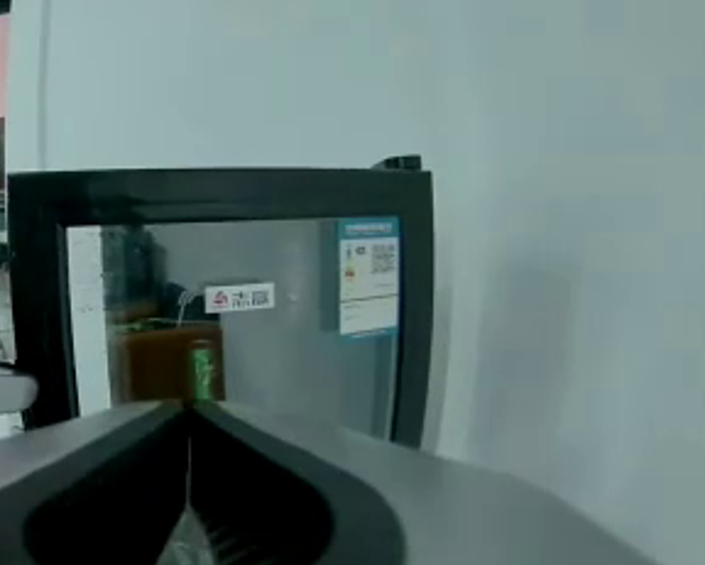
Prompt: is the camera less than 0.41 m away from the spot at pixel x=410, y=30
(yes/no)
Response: No

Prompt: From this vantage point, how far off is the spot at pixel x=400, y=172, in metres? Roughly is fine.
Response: 0.36 m

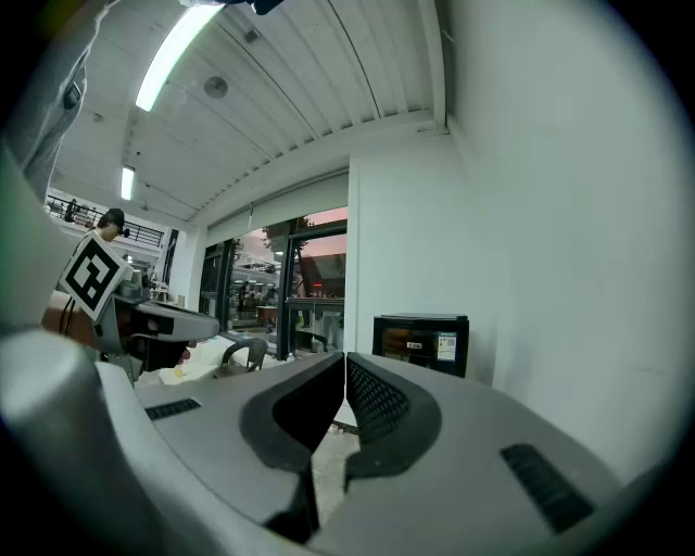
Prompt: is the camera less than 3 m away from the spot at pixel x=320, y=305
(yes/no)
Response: Yes

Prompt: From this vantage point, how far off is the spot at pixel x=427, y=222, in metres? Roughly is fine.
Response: 1.05 m

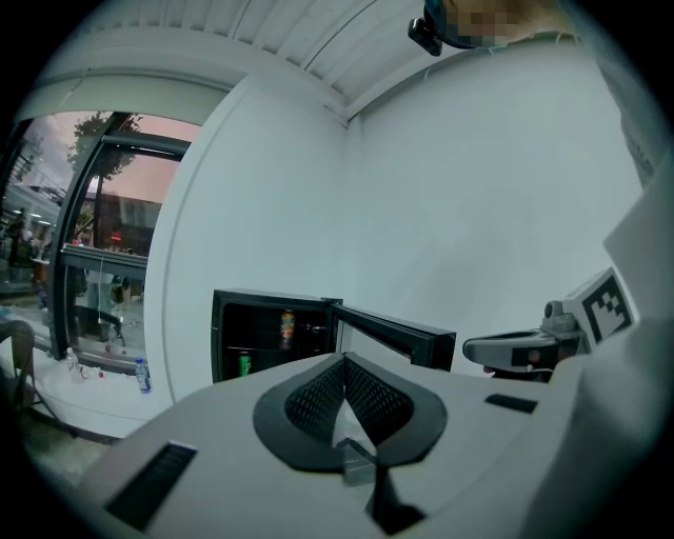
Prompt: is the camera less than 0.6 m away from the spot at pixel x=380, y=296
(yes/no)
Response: No

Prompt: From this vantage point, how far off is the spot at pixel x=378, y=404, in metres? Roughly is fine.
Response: 0.07 m

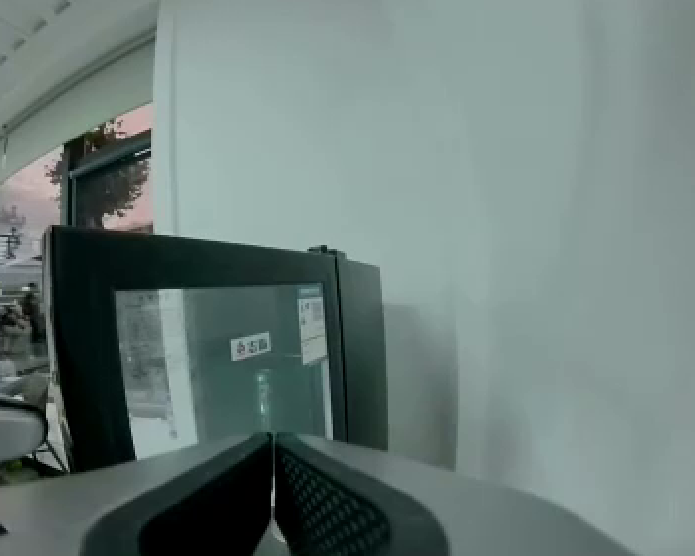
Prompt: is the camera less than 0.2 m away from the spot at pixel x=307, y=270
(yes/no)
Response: No

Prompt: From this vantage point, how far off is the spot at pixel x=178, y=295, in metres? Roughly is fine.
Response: 0.22 m

